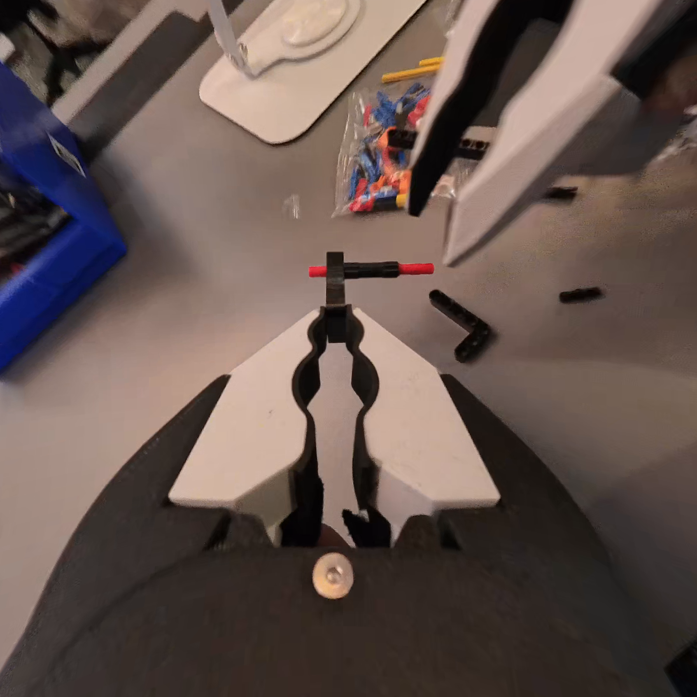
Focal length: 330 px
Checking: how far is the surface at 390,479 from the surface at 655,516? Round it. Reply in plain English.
The straight-line distance between the surface at 390,479 and the surface at 655,516 is 14 centimetres.
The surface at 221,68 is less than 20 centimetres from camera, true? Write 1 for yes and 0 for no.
0
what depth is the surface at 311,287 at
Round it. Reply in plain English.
In this image, the depth of the surface at 311,287 is roughly 23 centimetres.
